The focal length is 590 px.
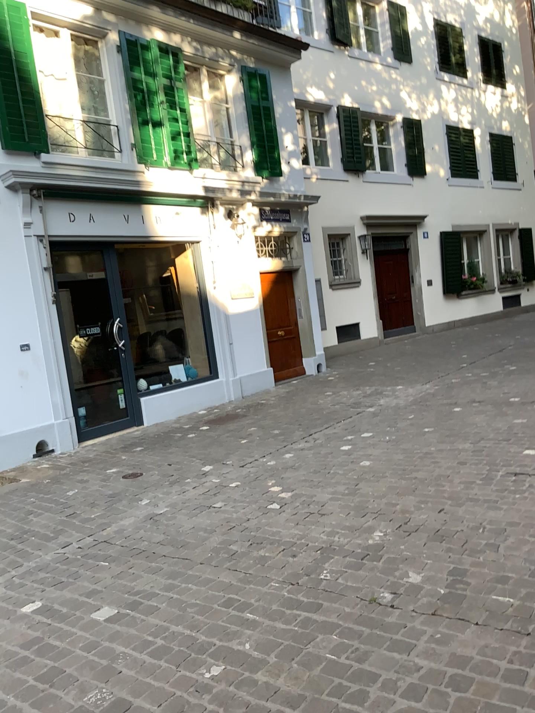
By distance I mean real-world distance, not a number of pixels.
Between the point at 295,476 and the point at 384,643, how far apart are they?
8.65 feet

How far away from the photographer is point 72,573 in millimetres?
3514

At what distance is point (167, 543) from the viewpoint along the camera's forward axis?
380cm

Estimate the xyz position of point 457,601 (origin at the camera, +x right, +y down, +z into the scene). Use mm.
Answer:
(823, 1091, 2566)

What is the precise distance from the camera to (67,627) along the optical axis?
286cm

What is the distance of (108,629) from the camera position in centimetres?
277

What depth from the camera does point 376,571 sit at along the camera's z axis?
2.96 meters

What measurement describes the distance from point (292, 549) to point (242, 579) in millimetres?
419

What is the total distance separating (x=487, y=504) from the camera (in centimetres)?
363

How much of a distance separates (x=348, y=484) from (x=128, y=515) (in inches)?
66.0

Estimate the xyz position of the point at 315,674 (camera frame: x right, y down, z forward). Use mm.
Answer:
(179, 1200, 2193)

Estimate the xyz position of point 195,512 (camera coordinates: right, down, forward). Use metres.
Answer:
(-0.52, 1.20, 4.36)

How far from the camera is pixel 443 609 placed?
2.52 metres

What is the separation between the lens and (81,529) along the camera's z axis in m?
4.30

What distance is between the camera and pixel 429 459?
189 inches
